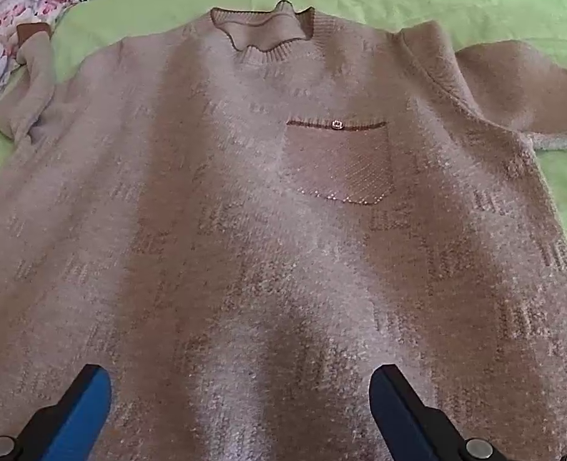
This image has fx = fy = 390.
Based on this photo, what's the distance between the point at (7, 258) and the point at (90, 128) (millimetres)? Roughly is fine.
153

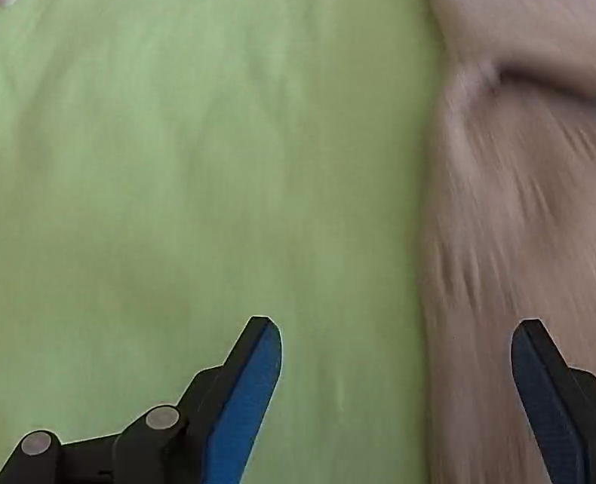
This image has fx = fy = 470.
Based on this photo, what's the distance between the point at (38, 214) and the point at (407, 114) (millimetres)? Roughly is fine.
163

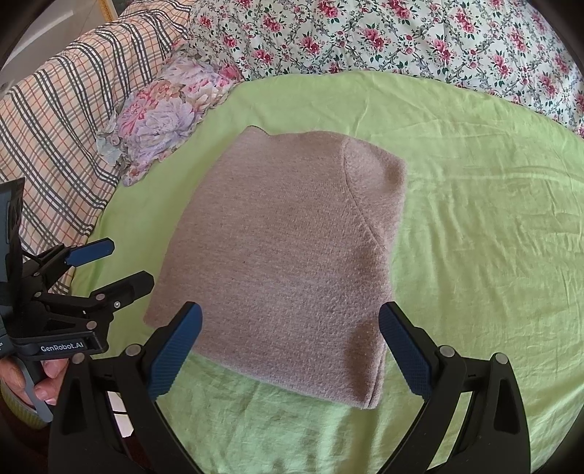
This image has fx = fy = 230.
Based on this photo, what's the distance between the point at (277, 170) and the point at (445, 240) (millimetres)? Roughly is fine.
200

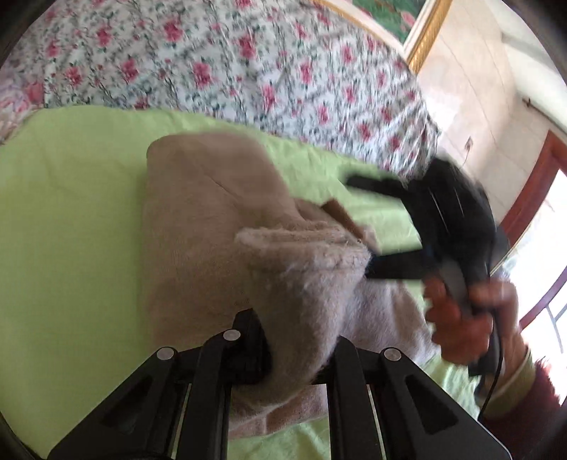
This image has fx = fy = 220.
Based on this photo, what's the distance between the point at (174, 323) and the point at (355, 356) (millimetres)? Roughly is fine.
121

